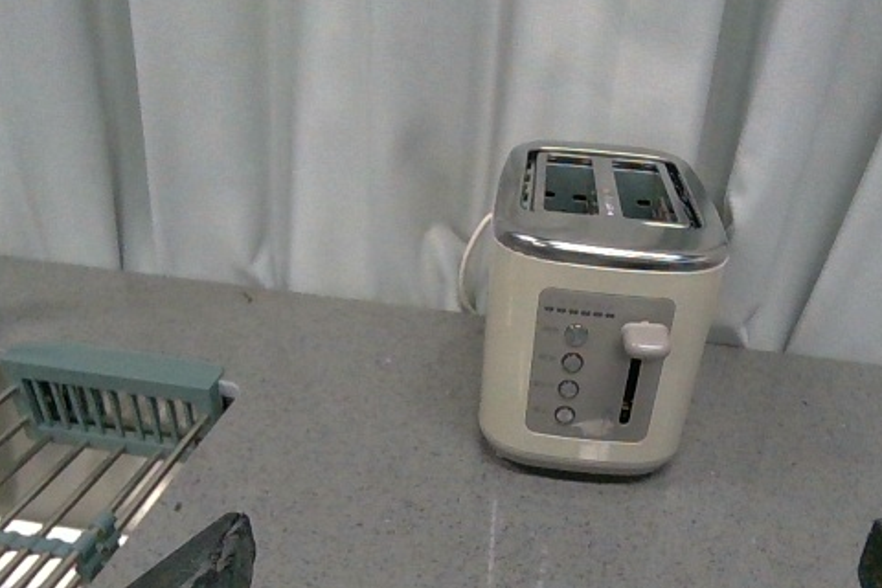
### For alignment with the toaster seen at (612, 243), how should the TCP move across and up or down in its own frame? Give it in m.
right by 0.068 and down by 0.068

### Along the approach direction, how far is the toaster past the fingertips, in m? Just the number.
0.350

